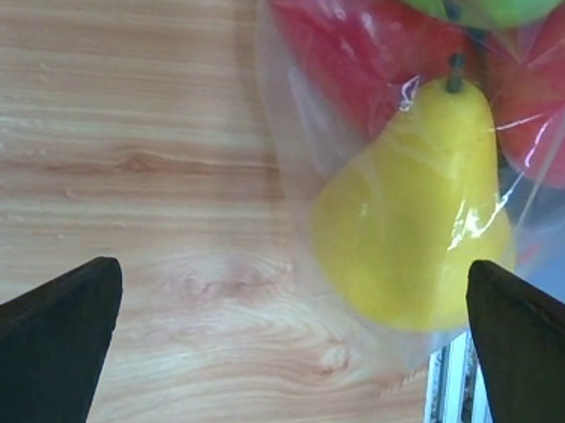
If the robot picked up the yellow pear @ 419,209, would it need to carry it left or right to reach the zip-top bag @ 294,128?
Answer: left
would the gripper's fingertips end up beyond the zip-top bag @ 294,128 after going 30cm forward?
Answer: Yep
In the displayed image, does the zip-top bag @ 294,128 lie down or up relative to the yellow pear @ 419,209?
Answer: up
